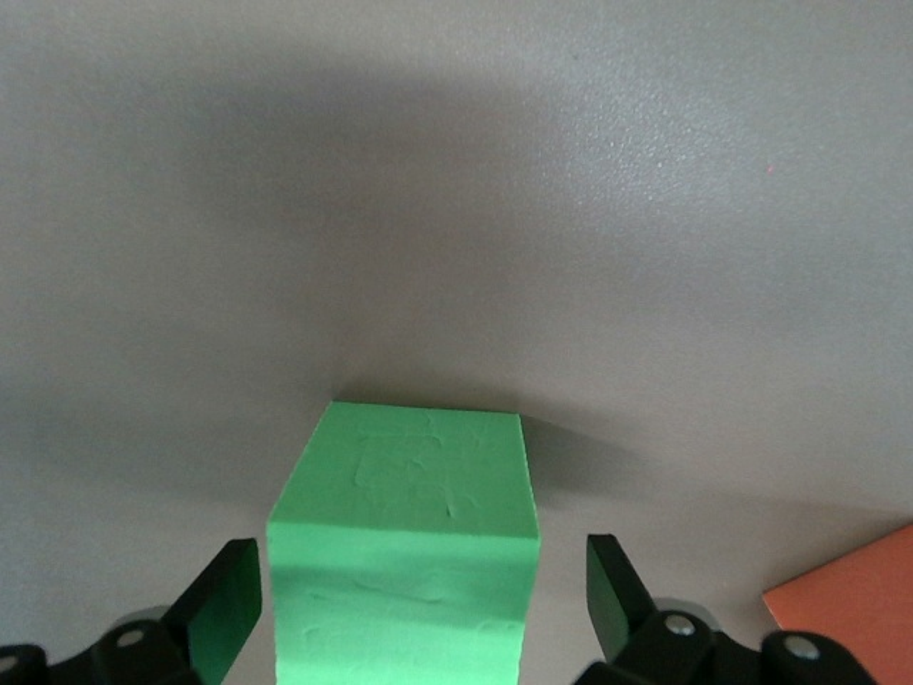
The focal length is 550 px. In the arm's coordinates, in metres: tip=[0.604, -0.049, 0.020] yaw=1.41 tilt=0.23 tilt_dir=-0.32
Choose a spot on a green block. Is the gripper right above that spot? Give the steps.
Green block: at (404, 531)
Spot straight below the gripper: (423, 545)
Offset right in the image ≈ -0.001 m
Offset up in the image ≈ 0.030 m
Image right, in the arm's axes = (cos(yaw), sin(yaw)) = (cos(1.41), sin(1.41)) = (0.160, 0.987)
Image up, in the arm's axes = (-sin(yaw), cos(yaw)) = (-0.987, 0.160)
Move = offset right × image right + offset up × image up = -0.001 × (0.160, 0.987) + 0.030 × (-0.987, 0.160) = (-0.030, 0.004) m
Target = tip + move = (0.604, -0.049) + (-0.030, 0.004) = (0.574, -0.045) m
Length of the move = √((-0.030)² + 0.004²) = 0.030 m
Lined up (within 0.02 m)? 0.030 ≥ 0.02, so no
